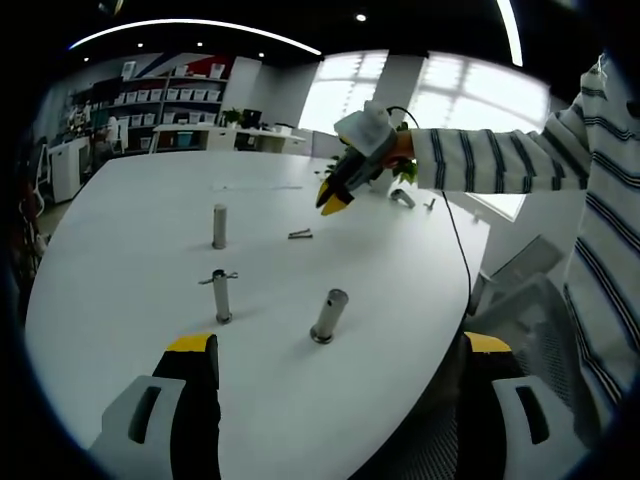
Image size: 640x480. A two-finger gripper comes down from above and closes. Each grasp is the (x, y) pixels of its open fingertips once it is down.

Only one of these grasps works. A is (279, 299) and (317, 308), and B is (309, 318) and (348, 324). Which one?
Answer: B

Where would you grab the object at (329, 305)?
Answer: [[305, 309], [352, 324]]

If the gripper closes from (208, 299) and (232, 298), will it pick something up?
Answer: No

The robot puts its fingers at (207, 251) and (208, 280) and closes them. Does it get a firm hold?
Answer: No

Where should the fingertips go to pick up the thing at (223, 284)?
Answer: [[186, 307], [254, 289]]

